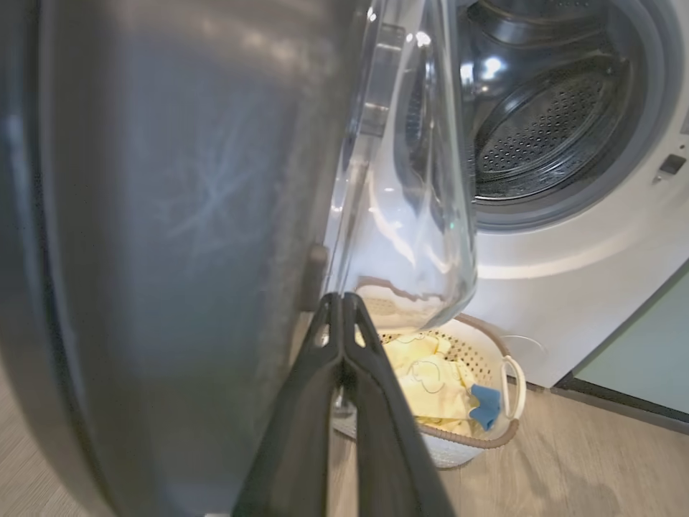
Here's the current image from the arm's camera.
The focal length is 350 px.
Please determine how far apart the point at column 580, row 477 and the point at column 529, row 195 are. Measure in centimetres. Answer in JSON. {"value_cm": 49.6}
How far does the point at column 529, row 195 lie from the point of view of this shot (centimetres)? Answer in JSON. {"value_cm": 48.8}
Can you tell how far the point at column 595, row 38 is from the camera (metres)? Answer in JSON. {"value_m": 0.361}
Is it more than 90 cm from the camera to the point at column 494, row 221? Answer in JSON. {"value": false}
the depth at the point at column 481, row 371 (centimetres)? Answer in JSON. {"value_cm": 60.5}
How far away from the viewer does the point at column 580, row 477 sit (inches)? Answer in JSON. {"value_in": 23.4}
